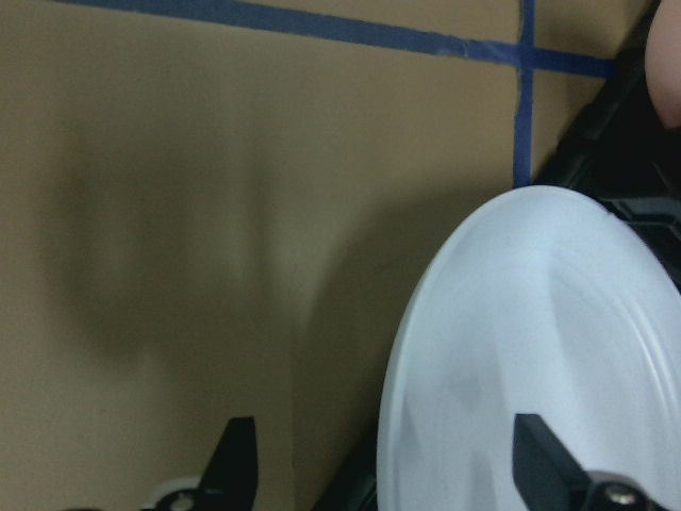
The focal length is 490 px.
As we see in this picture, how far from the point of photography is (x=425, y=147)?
0.213 m

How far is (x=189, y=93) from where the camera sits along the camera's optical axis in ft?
0.602

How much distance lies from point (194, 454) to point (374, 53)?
0.175m

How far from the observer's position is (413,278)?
0.699 ft

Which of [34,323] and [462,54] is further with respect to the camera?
[462,54]

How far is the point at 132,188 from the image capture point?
0.586 feet

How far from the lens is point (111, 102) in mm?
176

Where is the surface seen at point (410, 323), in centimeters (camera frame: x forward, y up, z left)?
(16.1, -2.2, -2.1)

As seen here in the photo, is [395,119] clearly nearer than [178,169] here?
No

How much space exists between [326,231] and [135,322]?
0.080m

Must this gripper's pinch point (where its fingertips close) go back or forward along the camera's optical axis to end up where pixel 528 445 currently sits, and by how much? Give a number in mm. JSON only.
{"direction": "back", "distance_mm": 25}

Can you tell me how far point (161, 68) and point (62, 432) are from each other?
0.136 m

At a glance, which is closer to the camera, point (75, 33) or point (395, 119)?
point (75, 33)

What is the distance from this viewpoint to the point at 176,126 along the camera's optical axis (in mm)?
183

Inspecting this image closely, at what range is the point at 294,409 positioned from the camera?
197mm

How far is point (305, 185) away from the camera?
198 mm

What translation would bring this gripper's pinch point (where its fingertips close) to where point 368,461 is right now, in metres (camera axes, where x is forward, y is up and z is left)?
(0.035, -0.024, 0.003)

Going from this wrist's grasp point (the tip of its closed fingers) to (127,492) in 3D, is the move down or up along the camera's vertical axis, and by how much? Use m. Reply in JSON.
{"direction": "down", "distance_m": 0.029}

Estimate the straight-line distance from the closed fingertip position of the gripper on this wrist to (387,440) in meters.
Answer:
0.009

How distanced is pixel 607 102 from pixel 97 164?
0.225 metres

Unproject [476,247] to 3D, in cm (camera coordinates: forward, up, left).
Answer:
(19.0, 0.3, -5.1)

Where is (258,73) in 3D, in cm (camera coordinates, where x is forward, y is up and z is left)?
(19.1, 7.0, 3.4)

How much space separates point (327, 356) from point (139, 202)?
0.305ft

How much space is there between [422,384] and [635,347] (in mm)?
113

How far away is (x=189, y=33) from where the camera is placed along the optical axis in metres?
0.183
